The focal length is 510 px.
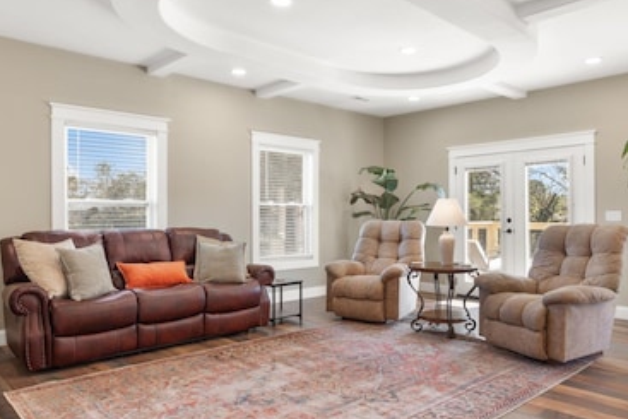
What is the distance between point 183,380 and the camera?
356 cm

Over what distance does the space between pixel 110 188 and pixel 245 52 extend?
2.03 m

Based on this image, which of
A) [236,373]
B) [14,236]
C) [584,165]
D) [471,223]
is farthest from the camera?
[471,223]

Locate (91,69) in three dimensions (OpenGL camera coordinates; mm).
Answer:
(-2179, 1386, -5241)

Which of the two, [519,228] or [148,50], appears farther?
[519,228]

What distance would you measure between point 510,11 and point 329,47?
1802 millimetres

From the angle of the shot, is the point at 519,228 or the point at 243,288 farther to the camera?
the point at 519,228

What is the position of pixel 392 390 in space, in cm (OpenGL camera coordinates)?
(52, -118, -324)

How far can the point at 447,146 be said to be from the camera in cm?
713

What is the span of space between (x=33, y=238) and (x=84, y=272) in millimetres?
678

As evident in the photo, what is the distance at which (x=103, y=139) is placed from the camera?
17.8 feet

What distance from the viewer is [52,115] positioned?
500cm

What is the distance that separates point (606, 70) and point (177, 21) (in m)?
4.43

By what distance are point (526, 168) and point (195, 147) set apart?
4053mm

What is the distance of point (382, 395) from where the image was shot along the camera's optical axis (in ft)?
10.3

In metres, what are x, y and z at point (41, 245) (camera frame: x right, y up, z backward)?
(-2.18, -0.29, -4.29)

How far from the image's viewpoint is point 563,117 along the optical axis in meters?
5.89

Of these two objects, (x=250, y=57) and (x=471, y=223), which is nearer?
(x=250, y=57)

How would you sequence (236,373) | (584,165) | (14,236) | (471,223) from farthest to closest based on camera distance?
(471,223) → (584,165) → (14,236) → (236,373)

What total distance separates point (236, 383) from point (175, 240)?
2.16 meters

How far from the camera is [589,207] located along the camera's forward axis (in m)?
5.64

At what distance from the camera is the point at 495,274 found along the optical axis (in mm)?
4309

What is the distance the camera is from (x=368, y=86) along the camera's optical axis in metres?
5.95
